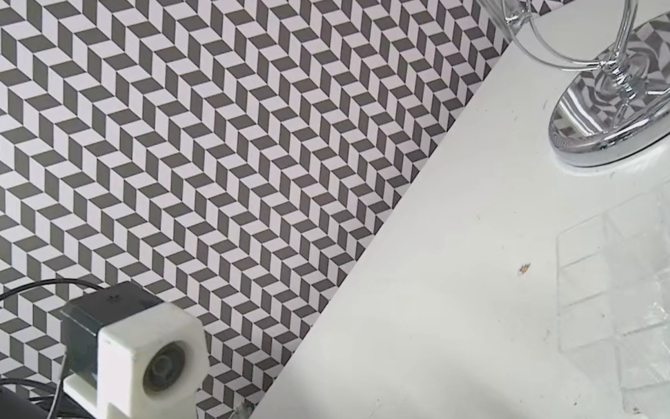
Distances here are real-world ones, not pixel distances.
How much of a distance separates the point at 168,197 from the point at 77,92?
0.513 ft

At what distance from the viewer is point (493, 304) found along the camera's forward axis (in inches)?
15.15

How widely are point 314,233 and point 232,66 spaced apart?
0.245 m

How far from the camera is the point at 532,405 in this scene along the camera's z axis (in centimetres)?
29.1

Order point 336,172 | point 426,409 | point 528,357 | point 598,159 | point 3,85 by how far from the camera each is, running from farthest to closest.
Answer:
point 336,172 → point 3,85 → point 598,159 → point 426,409 → point 528,357

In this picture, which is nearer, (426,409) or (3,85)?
(426,409)

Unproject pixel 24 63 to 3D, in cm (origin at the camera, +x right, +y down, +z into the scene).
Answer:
(-36.7, -15.5, 56.5)

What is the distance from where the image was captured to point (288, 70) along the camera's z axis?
0.685 m

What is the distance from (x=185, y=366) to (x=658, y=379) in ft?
0.806

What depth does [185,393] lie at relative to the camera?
0.529 feet

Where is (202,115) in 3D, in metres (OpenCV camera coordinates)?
(-0.178, -0.113, 0.643)

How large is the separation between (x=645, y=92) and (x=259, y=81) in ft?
1.481

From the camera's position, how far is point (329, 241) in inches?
28.20

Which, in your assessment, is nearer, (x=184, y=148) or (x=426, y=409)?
(x=426, y=409)

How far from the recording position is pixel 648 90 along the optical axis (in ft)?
1.315

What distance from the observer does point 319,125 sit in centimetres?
70.4

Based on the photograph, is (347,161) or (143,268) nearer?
(143,268)

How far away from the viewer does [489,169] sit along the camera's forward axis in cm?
54.7

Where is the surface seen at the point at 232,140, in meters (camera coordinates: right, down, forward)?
(-0.142, -0.084, 0.659)

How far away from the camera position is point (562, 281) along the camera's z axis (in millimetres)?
345

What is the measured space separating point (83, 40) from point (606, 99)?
1.886 feet

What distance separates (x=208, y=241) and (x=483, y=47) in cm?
52.4

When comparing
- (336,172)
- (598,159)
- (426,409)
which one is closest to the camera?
(426,409)
